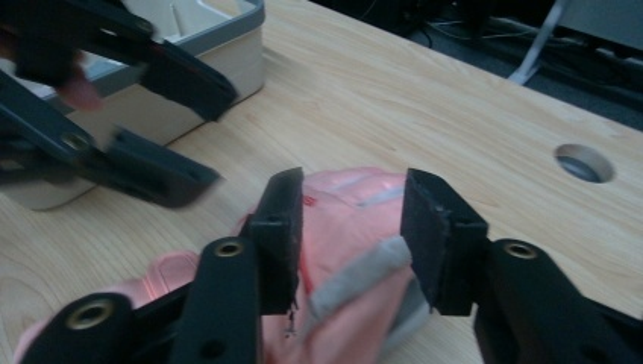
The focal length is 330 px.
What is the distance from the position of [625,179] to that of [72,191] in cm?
46.5

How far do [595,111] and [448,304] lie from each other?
165.0 centimetres

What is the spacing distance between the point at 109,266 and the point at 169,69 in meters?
0.156

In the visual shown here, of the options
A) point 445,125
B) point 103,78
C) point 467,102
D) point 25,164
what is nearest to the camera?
point 25,164

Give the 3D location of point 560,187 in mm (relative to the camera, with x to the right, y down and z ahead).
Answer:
(206, 5, 282)

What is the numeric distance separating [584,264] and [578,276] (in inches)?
0.52

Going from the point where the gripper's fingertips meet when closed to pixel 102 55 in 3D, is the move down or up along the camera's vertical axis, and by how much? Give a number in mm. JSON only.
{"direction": "up", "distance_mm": 61}

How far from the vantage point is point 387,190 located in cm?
17.2

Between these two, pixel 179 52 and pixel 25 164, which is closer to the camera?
pixel 25 164

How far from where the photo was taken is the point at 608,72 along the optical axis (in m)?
1.471

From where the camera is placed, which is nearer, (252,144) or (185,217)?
(185,217)

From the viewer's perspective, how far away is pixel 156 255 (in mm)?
234

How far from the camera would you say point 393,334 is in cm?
18.6

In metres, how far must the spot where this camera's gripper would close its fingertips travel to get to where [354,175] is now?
0.083

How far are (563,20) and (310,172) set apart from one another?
4.844 feet

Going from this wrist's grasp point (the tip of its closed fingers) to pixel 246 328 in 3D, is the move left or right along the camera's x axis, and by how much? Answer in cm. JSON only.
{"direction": "left", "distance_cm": 2.0}

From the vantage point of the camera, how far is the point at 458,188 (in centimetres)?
27.9

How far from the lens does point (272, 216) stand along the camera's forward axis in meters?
0.074

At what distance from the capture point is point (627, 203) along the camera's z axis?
27.2cm

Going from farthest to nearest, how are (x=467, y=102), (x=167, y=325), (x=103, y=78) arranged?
1. (x=467, y=102)
2. (x=103, y=78)
3. (x=167, y=325)

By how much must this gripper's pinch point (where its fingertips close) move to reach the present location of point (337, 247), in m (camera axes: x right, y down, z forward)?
(-0.002, 0.022, 0.031)

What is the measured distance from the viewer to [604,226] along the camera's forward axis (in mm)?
257

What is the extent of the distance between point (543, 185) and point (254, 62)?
0.288 metres

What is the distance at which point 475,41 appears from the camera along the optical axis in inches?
64.63

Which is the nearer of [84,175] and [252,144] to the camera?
[84,175]

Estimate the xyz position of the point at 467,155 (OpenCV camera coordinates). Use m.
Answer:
(0.136, -0.024, 0.304)

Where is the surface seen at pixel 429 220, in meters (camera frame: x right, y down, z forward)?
(0.027, 0.010, 0.081)
